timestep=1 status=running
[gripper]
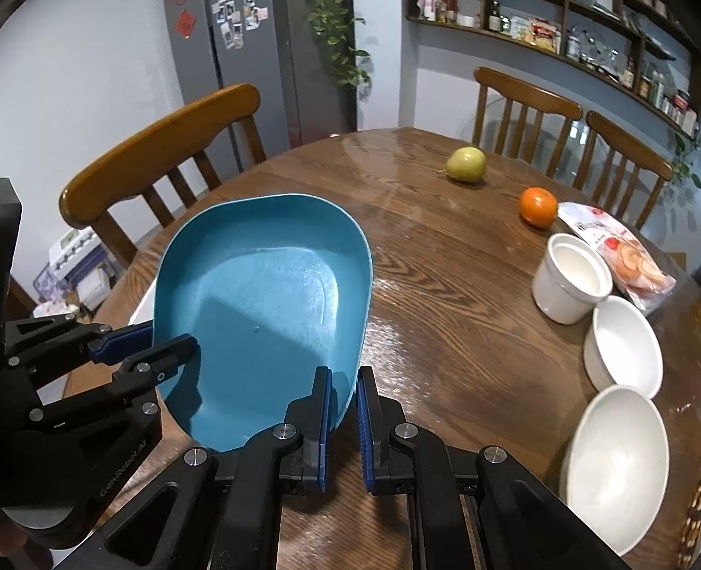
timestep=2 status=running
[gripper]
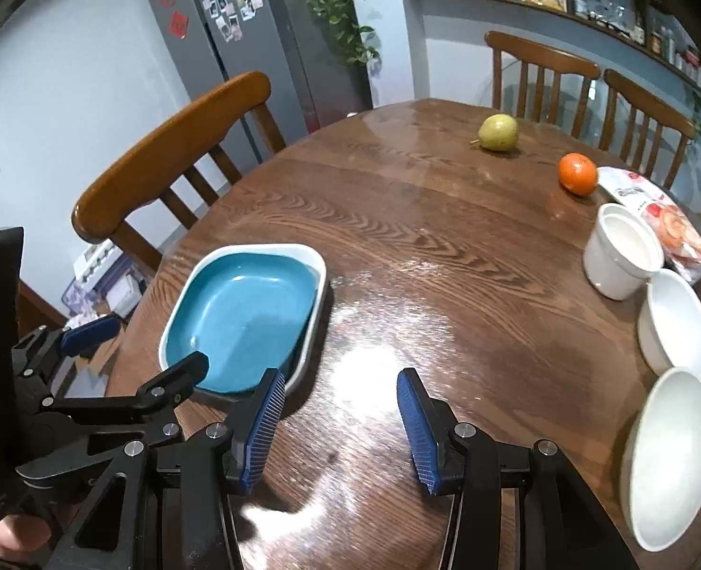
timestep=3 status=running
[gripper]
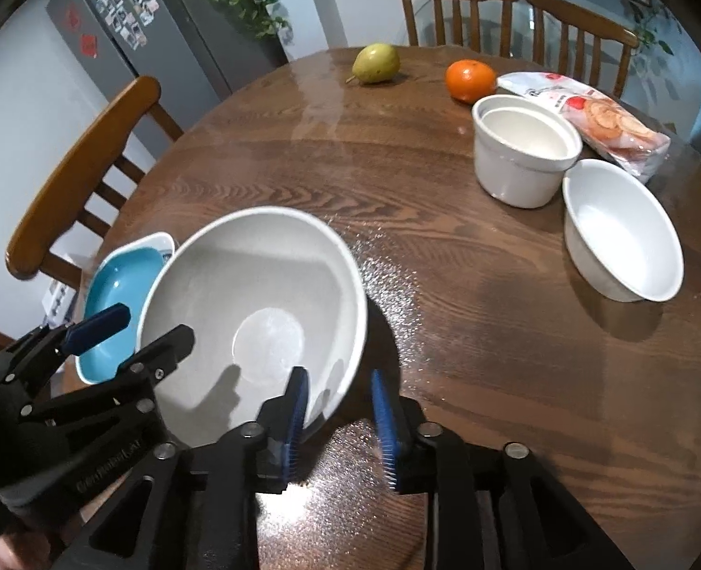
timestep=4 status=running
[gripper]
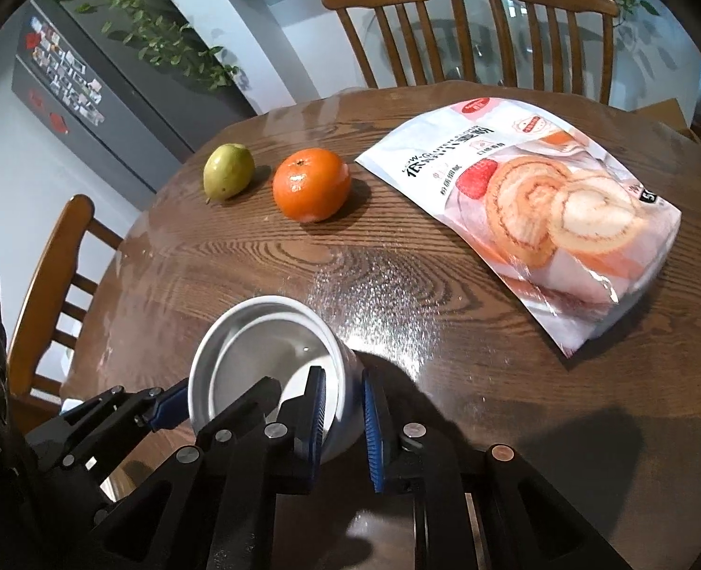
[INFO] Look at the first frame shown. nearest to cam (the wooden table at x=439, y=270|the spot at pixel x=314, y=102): the wooden table at x=439, y=270
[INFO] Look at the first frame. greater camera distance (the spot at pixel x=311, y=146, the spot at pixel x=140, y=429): the spot at pixel x=311, y=146
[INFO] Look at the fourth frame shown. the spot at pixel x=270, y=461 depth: 6.6 cm
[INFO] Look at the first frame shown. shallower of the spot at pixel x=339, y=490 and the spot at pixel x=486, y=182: the spot at pixel x=339, y=490
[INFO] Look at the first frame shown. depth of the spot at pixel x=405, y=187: 40.4 cm
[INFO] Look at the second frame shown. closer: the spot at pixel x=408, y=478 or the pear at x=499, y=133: the spot at pixel x=408, y=478
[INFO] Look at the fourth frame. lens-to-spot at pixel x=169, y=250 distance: 31.1 cm
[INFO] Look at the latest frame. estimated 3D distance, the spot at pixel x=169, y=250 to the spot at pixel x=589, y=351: 41.6 cm
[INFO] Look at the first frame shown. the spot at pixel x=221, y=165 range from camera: 140.5 cm
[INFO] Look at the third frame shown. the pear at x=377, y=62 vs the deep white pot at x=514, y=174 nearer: the deep white pot
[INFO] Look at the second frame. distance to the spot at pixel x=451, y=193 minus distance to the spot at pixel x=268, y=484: 14.7 cm
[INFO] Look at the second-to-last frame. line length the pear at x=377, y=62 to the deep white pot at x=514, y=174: 24.7 cm
